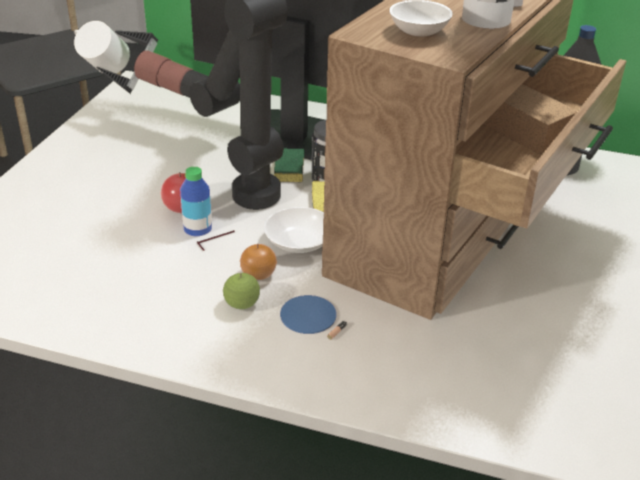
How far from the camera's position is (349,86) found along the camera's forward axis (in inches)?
50.49

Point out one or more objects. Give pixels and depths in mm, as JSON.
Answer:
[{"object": "mug", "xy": [101, 46], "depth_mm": 1832}, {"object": "sponge", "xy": [290, 166], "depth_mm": 1771}]

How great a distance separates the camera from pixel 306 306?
1.45 m

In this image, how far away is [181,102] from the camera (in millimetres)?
2048

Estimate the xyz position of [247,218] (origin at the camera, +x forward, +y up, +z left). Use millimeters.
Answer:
(1664, 42, 141)

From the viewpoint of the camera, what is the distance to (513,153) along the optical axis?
56.26 inches

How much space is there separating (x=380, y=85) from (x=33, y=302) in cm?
69.2

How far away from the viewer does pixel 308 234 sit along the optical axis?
161.9 cm

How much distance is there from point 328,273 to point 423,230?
0.23 m

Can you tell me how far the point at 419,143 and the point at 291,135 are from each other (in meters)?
0.67

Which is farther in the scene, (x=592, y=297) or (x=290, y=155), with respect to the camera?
(x=290, y=155)

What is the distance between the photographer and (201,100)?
1.77 m

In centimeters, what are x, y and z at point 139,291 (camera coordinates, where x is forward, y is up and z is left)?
(147.9, -8.9, 31.2)

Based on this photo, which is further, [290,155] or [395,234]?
[290,155]

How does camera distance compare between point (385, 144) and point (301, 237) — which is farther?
point (301, 237)

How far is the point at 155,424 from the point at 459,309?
4.035 ft

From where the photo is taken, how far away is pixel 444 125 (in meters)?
1.23

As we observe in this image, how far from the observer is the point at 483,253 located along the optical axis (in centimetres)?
154.6
